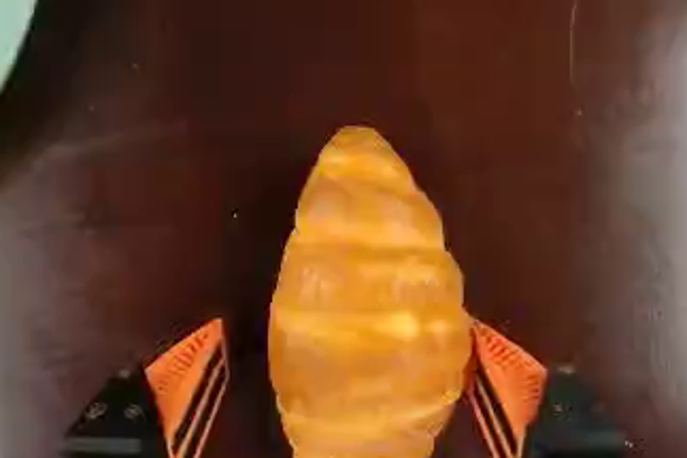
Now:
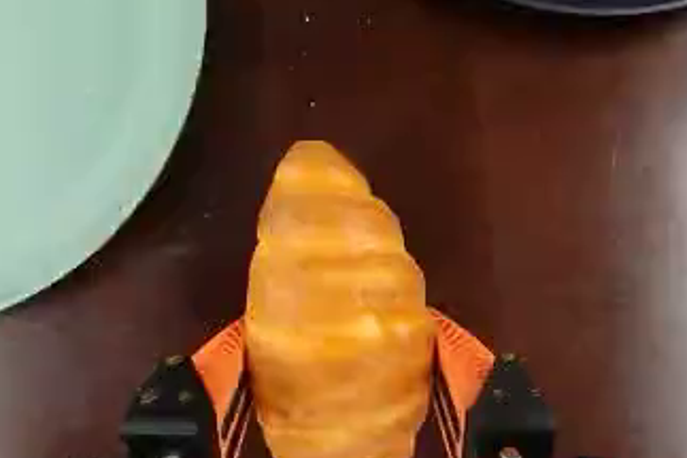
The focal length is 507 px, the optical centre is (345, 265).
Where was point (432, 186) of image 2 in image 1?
[360, 58]
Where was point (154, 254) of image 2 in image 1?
[38, 158]
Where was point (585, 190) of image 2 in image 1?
[543, 54]
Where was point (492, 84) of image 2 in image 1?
out of view
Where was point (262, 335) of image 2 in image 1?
moved
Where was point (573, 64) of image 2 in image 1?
out of view
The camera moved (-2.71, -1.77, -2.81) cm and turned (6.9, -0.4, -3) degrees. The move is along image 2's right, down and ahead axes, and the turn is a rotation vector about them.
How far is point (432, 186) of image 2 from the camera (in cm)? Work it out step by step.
Match in image 1: (360, 58)
Lens distortion: small
Without the rotation = (360, 58) rotated by (-6.9, 0.4, 3) degrees = (372, 127)
Shift in x = 372 - 432 = -60 px
Pixels from centre = 372 - 345 = 27 px
Depth = (focal length * move right - pixels from centre * move ahead) / shift = (507 * (-2.71) - 27 * (-2.81)) / (-60) = (-1373.97 - (-75.87)) / (-60) = -1298.1 / (-60) = 21.6 cm
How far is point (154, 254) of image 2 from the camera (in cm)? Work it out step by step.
Match in image 1: (38, 158)
Lens distortion: small
Without the rotation = (38, 158) rotated by (-6.9, 0.4, 3) degrees = (53, 205)
Shift in x = 53 - 154 = -101 px
Pixels from centre = 53 - 345 = -292 px
Depth = (focal length * move right - pixels from centre * move ahead) / shift = (507 * (-2.71) - (-292) * (-2.81)) / (-101) = (-1373.97 - 820.52) / (-101) = -2194.49 / (-101) = 21.7 cm
